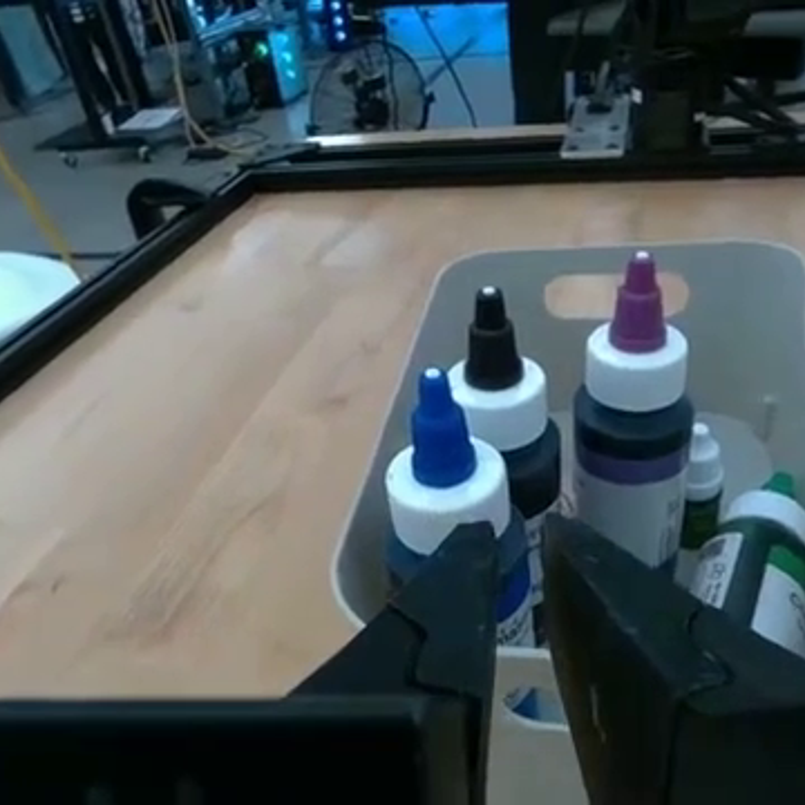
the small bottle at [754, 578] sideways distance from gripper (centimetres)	7.7 to the right
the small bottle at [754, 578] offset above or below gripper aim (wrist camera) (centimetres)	5.8 down
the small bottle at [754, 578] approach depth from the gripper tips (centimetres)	7.8
